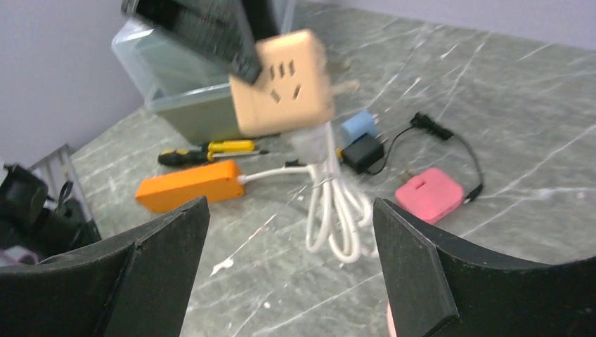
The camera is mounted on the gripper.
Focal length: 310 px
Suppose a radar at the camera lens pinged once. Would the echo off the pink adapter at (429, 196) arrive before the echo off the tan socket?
No.
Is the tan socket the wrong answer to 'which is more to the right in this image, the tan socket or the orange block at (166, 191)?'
No.
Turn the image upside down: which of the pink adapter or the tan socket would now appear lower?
The tan socket.
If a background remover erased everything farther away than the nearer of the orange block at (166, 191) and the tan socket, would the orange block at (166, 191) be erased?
Yes.
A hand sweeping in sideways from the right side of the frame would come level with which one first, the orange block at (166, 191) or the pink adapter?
The pink adapter.
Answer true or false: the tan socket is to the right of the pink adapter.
False.
